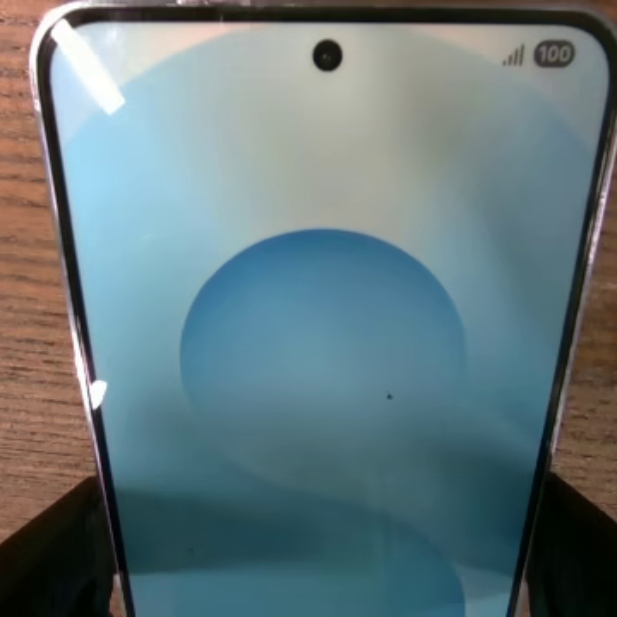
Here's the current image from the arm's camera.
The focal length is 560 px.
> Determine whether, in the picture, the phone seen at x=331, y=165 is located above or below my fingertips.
Above.
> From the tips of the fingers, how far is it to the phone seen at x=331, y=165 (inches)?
2.3 inches.
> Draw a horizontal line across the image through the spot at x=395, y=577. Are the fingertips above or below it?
Above.
